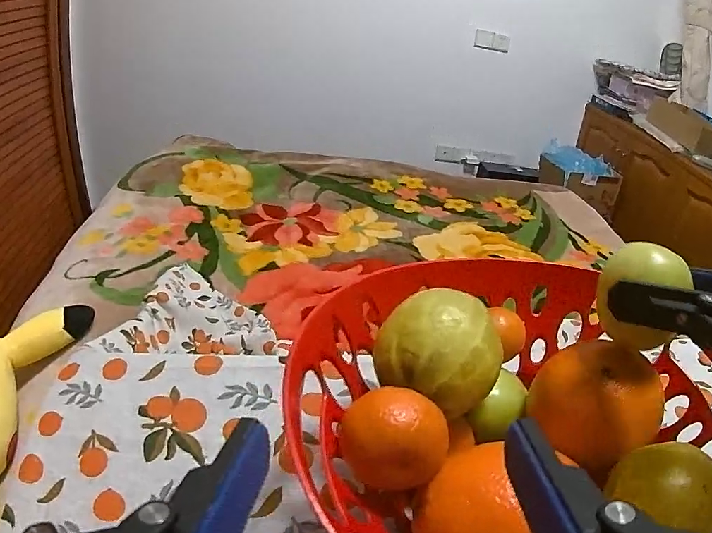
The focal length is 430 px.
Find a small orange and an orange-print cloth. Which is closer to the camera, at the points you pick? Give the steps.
Small orange: pixel (394, 437), depth ≈ 16.3 cm
Orange-print cloth: pixel (139, 401), depth ≈ 25.0 cm
Depths: 16.3 < 25.0
Closer: small orange
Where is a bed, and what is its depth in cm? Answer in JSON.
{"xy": [323, 219], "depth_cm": 101.9}
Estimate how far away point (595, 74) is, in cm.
180.6
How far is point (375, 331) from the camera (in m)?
0.231
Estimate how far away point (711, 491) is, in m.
0.133
